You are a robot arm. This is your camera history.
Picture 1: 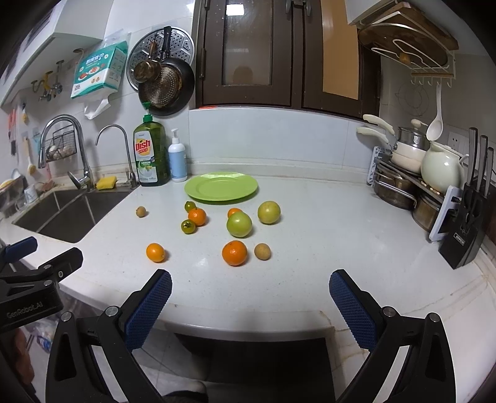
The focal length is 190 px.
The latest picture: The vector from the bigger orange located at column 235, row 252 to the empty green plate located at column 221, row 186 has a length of 34 centimeters.
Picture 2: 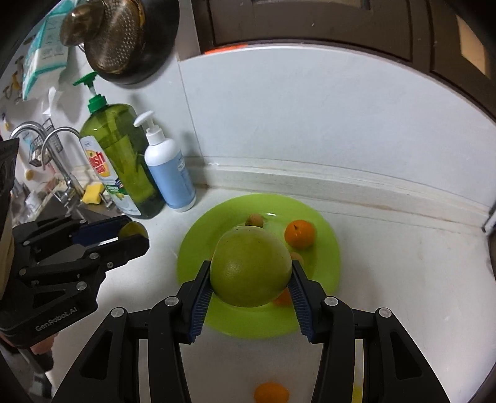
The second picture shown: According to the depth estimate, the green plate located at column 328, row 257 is 23 centimeters from the camera.
